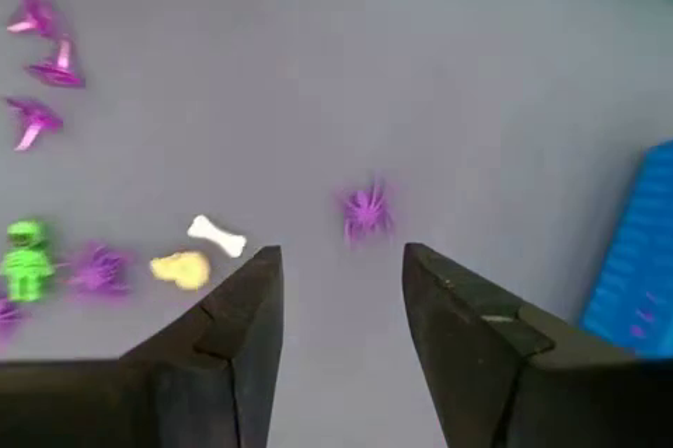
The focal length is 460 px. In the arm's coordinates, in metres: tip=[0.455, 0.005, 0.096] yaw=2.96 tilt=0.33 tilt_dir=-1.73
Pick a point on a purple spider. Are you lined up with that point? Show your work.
Purple spider: at (365, 207)
Going straight down, the gripper lands at: (326, 229)
Gap right in the image ≈ 0.018 m
Gap up in the image ≈ 0.009 m
Image right, in the arm's axes = (cos(yaw), sin(yaw)) = (cos(2.96), sin(2.96)) = (-0.984, 0.181)
Image up, in the arm's axes = (-sin(yaw), cos(yaw)) = (-0.181, -0.984)
Move = gap right × image right + gap up × image up = 0.018 × (-0.984, 0.181) + 0.009 × (-0.181, -0.984) = (-0.019, -0.006) m
New position = tip + move = (0.455, 0.005) + (-0.019, -0.006) = (0.436, -0.001) m
Length of the move = √((-0.019)² + (-0.006)²) = 0.01992 m
Lined up (within 0.02 m)? 0.01992 < 0.02, so yes
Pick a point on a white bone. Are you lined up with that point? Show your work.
White bone: at (204, 230)
Going straight down, the gripper lands at: (326, 229)
Gap right in the image ≈ -0.054 m
Gap up in the image ≈ 0.000 m
Image right, in the arm's axes = (cos(yaw), sin(yaw)) = (cos(2.96), sin(2.96)) = (-0.984, 0.181)
Image up, in the arm's axes = (-sin(yaw), cos(yaw)) = (-0.181, -0.984)
Move = gap right × image right + gap up × image up = -0.054 × (-0.984, 0.181) + 0.000 × (-0.181, -0.984) = (0.053, -0.010) m
New position = tip + move = (0.455, 0.005) + (0.053, -0.010) = (0.508, -0.005) m
Length of the move = √(0.053² + (-0.010)²) = 0.054 m
Lined up (within 0.02 m)? 0.054 ≥ 0.02, so no
